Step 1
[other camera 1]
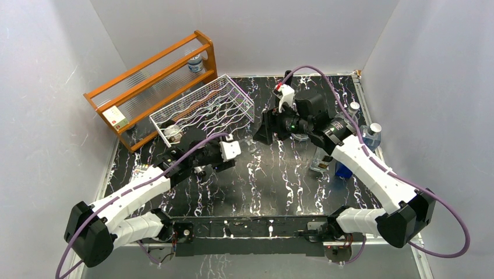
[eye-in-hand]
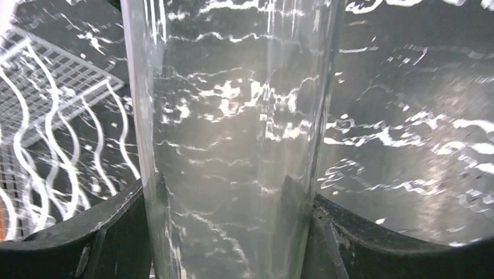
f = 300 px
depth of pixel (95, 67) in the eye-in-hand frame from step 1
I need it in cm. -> The depth is 40.3 cm.
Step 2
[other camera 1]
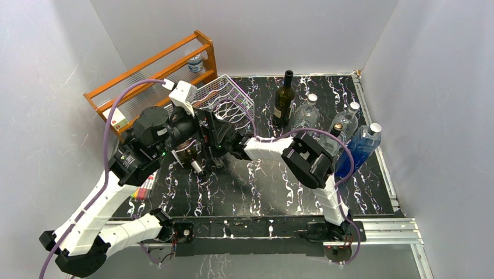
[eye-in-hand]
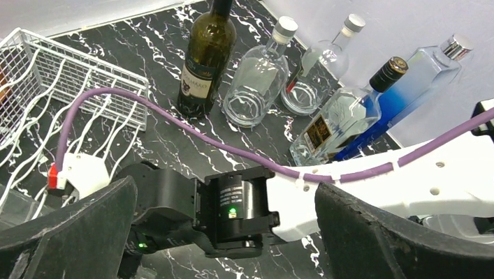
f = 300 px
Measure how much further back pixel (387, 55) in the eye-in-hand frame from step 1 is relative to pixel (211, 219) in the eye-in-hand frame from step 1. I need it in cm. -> Roughly 20.0 cm.
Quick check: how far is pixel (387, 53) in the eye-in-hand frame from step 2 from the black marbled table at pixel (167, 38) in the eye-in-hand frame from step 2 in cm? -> 51.9 cm
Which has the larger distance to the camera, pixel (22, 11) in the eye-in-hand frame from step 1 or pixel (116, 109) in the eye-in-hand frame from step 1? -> That's pixel (22, 11) in the eye-in-hand frame from step 1.
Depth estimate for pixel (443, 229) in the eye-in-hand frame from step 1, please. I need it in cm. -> It's roughly 25.0 cm from the lens.
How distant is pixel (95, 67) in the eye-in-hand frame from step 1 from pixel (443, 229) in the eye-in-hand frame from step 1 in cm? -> ~43.2 cm
